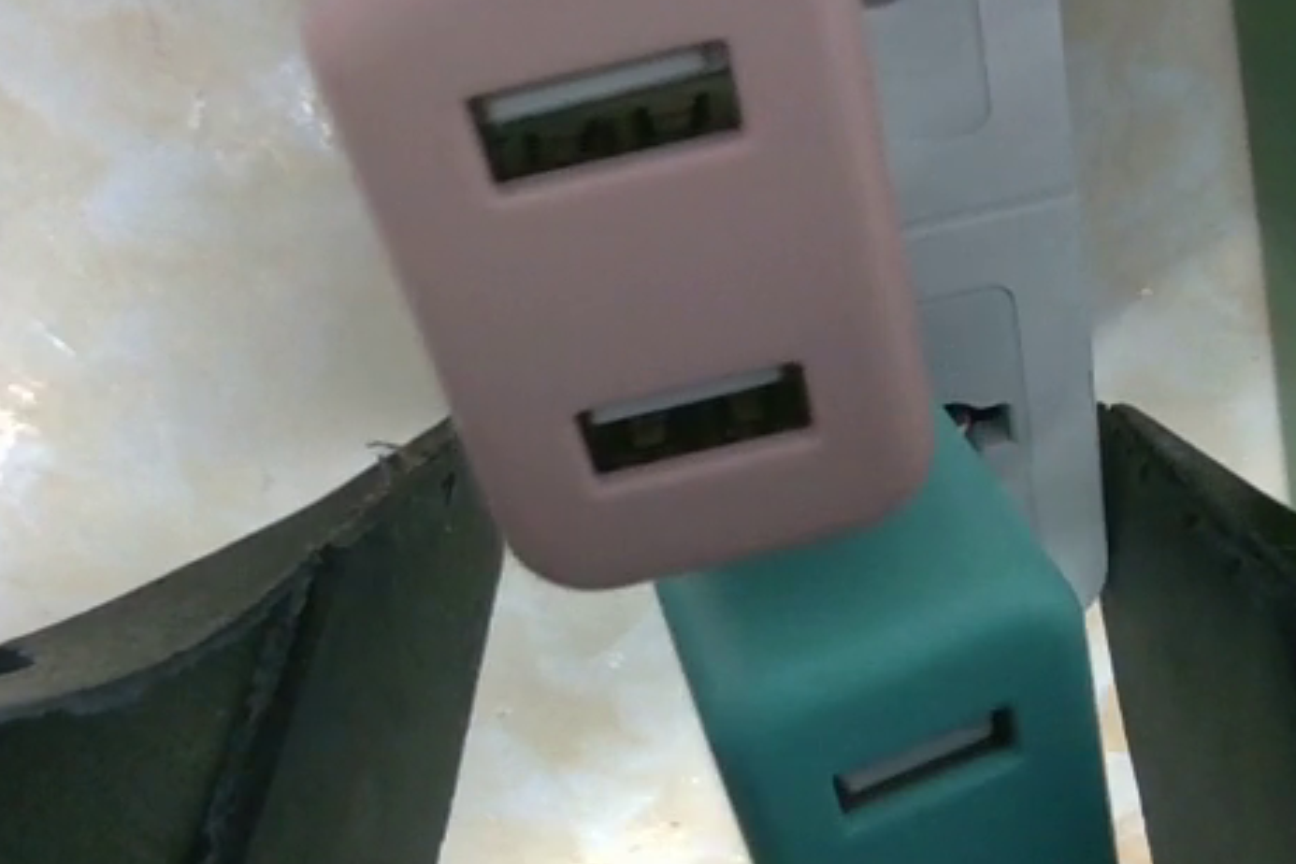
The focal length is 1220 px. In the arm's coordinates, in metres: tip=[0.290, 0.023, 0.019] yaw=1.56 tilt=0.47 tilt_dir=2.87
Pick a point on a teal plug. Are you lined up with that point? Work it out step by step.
Teal plug: pixel (882, 646)
Spot straight below the gripper: (791, 437)
Offset right in the picture: about -0.003 m
Offset up in the picture: about 0.026 m, ignoring height (the point only appears below the landing spot because of the viewpoint)
Picture right, in the arm's axes = (cos(yaw), sin(yaw)) = (cos(1.56), sin(1.56)) = (0.011, 1.000)
Picture up, in the arm's axes = (-sin(yaw), cos(yaw)) = (-1.000, 0.011)
Move = offset right * picture right + offset up * picture up = -0.003 * (0.011, 1.000) + 0.026 * (-1.000, 0.011) = (-0.026, -0.003) m
New position = tip + move = (0.290, 0.023) + (-0.026, -0.003) = (0.264, 0.020) m
Length of the move = sqrt((-0.026)^2 + (-0.003)^2) = 0.026 m
Lined up (within 0.02 m)? 0.026 >= 0.02, so no
